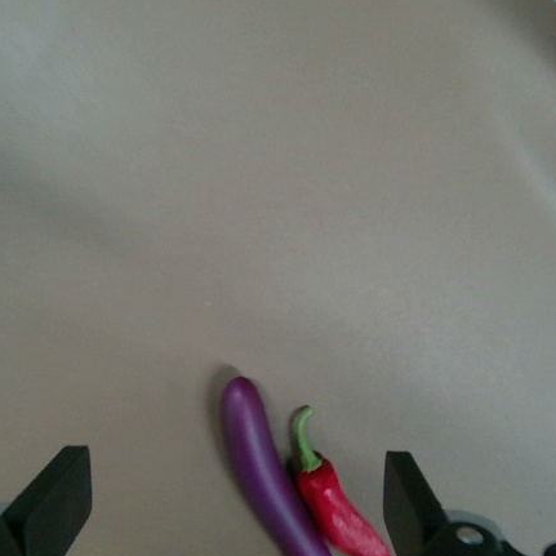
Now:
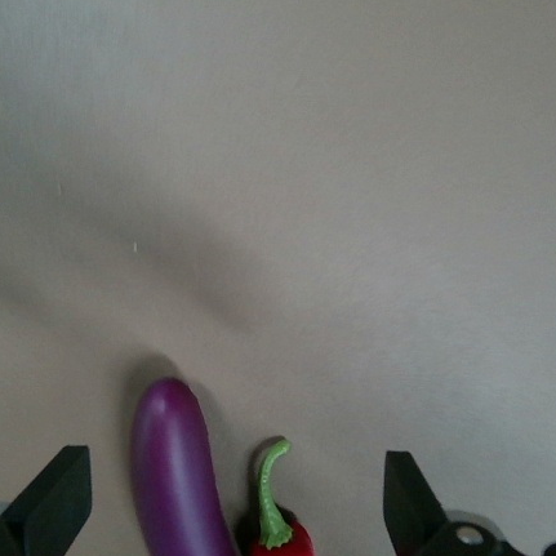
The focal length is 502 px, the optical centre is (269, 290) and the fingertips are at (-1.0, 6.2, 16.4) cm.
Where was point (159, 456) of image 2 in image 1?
[241, 423]
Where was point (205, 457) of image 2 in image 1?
[266, 427]
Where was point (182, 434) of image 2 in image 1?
[252, 412]
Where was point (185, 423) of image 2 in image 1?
[252, 405]
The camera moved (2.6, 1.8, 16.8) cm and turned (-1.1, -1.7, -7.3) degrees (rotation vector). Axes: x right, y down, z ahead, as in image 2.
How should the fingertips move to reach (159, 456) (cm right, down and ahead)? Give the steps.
Same point in image 1: (241, 423)
Lens distortion: small
With the camera's turn undone = (241, 423) rotated by (1.1, 1.7, 7.3) degrees = (240, 409)
Parallax in x = 240 - 159 = 81 px
Pixels from centre = 240 - 269 = -29 px
Depth = (focal length · move right - pixels from centre · move ahead) / parallax = (502 · 2.6 - (-29) · 16.8) / 81 = (1305.2 - (-487.2)) / 81 = 1792.4 / 81 = 22.1 cm
Right of the camera = (x - centre x) · depth / focal length = (159 - 269) · 22.1 / 502 = -4.8 cm
Down from the camera = (y - centre y) · depth / focal length = (456 - 290) · 22.1 / 502 = 7.3 cm
Offset = (right, down, depth) - fingertips = (-4.8, 7.3, 22.1) - (-1.0, 6.2, 16.4) = (-3.8, 1.1, 5.7) cm
Would closing now pinch that exact spot? no
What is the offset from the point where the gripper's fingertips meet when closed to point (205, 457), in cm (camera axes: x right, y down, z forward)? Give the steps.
Same point in image 1: (266, 427)
Lens distortion: small
With the camera's turn undone = (266, 427) rotated by (1.1, 1.7, 7.3) degrees = (264, 416)
Parallax in x = 264 - 205 = 59 px
Pixels from centre = 264 - 269 = -5 px
Depth = (focal length · move right - pixels from centre · move ahead) / parallax = (502 · 2.6 - (-5) · 16.8) / 59 = (1305.2 - (-84)) / 59 = 1389.2 / 59 = 23.5 cm
Right of the camera = (x - centre x) · depth / focal length = (205 - 269) · 23.5 / 502 = -3.0 cm
Down from the camera = (y - centre y) · depth / focal length = (457 - 290) · 23.5 / 502 = 7.8 cm
Offset = (right, down, depth) - fingertips = (-3.0, 7.8, 23.5) - (-1.0, 6.2, 16.4) = (-2.0, 1.6, 7.1) cm
Would closing now pinch that exact spot? no
